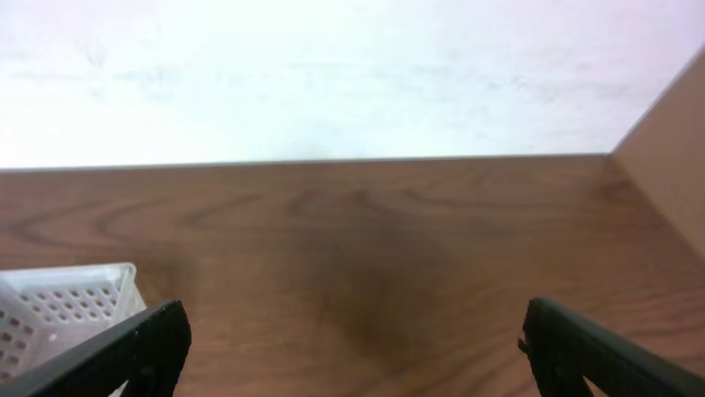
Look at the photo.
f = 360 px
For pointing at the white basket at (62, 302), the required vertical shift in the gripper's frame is down.
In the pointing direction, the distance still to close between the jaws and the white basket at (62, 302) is 183 mm.
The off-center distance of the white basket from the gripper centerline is 266 mm left.
